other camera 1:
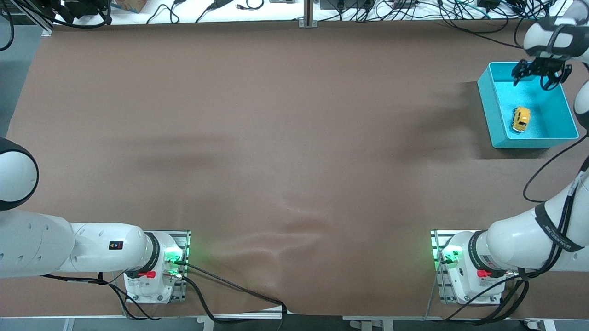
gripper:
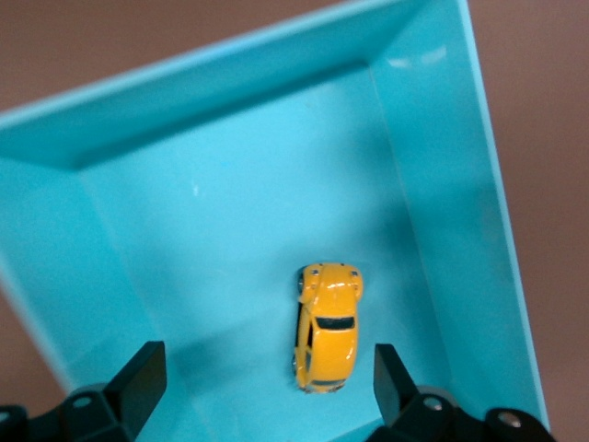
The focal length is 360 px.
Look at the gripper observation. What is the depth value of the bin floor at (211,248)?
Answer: 27 cm
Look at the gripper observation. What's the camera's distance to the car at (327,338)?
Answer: 24 cm
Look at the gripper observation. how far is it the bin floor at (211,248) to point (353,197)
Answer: 12 cm
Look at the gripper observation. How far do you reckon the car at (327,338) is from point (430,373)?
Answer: 15 cm
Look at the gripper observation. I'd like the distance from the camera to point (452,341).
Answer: 31 cm
